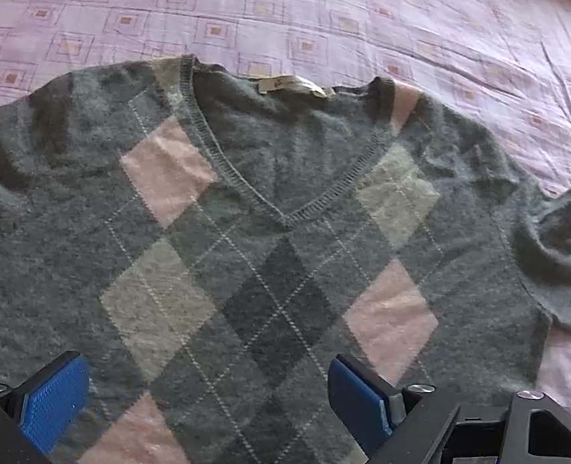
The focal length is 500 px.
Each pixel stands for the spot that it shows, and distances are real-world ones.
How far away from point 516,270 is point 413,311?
4.07 inches

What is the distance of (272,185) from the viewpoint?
0.35m

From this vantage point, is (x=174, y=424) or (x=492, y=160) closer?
(x=174, y=424)

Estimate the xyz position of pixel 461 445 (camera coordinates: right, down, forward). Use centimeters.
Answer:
(3.8, 4.4, 9.3)

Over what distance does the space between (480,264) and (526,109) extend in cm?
20.3

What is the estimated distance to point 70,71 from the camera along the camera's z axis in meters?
0.34

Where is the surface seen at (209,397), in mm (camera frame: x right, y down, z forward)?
(-42, 96, 277)

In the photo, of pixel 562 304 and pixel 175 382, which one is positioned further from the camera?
pixel 562 304

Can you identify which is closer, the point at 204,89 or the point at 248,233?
the point at 248,233

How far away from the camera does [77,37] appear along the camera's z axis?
1.243 ft

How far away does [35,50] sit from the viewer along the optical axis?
1.191 ft

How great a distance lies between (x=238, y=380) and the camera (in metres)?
0.28

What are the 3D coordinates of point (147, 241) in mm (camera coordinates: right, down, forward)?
(-87, 6, 310)

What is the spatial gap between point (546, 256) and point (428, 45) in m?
0.23

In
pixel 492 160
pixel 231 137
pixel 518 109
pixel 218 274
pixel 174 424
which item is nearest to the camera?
pixel 174 424

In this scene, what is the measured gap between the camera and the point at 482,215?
0.38m

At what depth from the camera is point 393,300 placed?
33.0 cm

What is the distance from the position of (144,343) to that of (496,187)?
298 mm

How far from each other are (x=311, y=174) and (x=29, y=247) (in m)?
0.20

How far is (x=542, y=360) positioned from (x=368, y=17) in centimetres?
34.6

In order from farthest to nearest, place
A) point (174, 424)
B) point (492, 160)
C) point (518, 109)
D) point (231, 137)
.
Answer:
point (518, 109) > point (492, 160) > point (231, 137) > point (174, 424)

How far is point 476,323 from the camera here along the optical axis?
1.100 ft

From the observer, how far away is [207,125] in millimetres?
359
